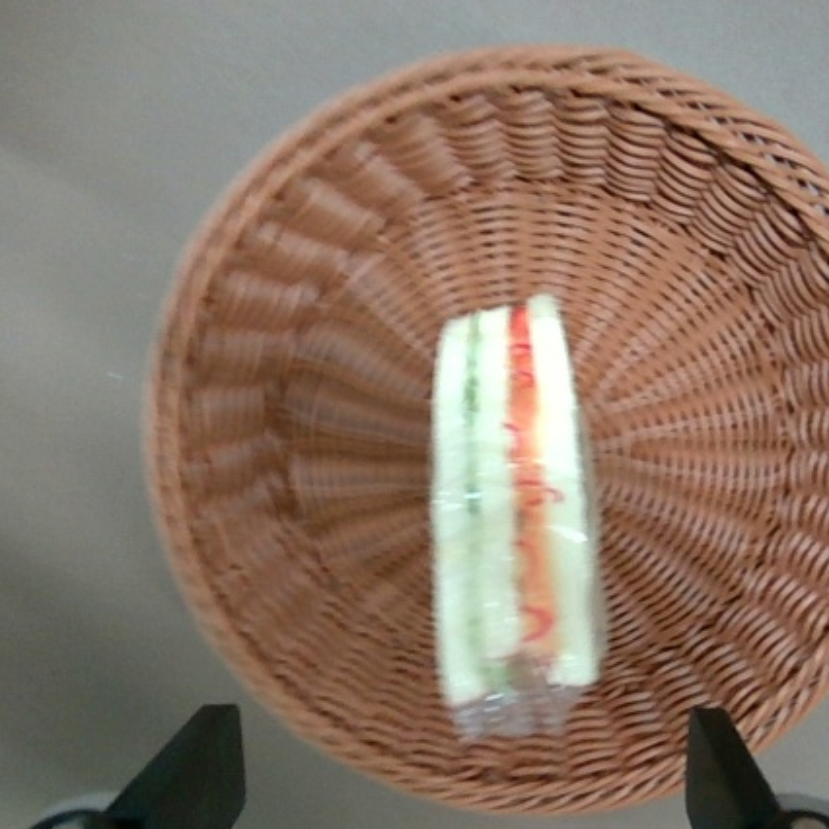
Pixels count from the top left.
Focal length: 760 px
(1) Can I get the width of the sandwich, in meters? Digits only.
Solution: 0.052
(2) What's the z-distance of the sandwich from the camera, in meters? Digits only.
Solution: 0.239
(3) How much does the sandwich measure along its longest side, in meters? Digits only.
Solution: 0.154
